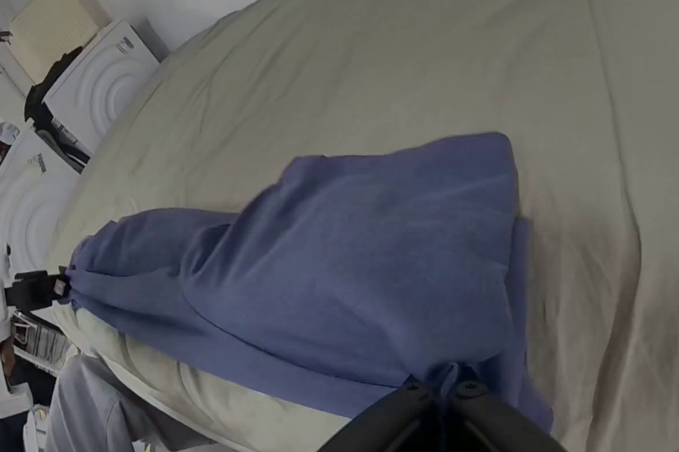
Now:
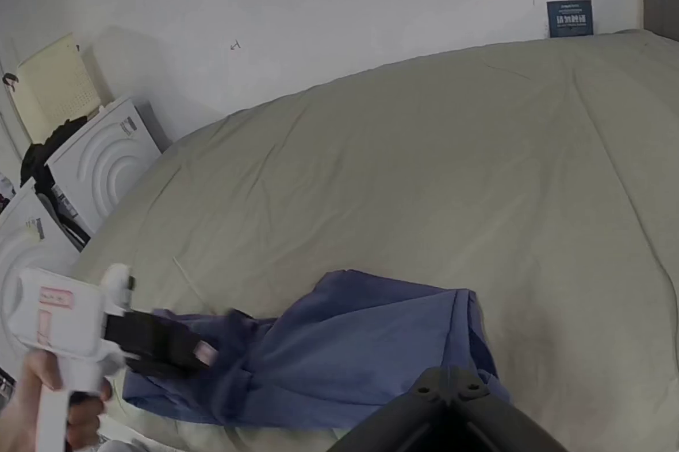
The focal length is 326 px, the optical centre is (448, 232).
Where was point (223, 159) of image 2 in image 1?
[197, 64]
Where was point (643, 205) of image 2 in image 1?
[630, 110]
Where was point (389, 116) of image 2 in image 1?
[350, 0]
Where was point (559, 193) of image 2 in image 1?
[504, 80]
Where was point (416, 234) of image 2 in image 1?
[310, 134]
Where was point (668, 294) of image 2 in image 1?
[632, 263]
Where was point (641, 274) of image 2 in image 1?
[592, 218]
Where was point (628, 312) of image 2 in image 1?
[548, 280]
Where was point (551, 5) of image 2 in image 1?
out of view
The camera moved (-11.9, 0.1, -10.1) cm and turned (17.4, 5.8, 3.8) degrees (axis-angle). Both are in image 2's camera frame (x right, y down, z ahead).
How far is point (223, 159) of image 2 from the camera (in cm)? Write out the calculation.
In image 1: (197, 64)
Lens distortion: too large to triangulate
Depth by eye ≈ 70.7 cm
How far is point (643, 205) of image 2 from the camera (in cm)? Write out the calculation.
In image 1: (630, 110)
Lens distortion: too large to triangulate
Depth by eye ≈ 33.6 cm
